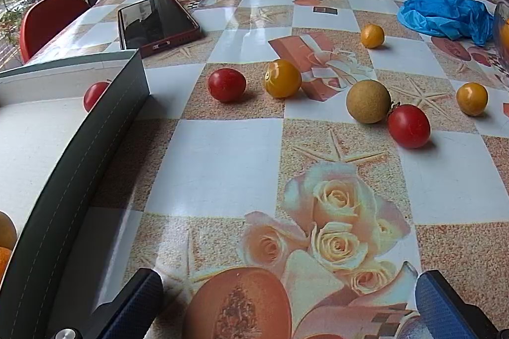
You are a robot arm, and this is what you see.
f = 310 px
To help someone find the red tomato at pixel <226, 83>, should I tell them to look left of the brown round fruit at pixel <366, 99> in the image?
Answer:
Yes.
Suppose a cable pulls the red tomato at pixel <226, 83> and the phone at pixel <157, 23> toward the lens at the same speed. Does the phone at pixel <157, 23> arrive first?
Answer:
No.
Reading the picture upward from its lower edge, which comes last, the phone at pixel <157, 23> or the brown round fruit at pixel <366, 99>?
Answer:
The phone.
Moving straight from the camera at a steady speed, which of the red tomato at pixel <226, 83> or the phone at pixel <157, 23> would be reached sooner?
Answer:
The red tomato.
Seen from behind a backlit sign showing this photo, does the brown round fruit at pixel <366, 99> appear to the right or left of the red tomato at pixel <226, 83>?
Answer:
Left.
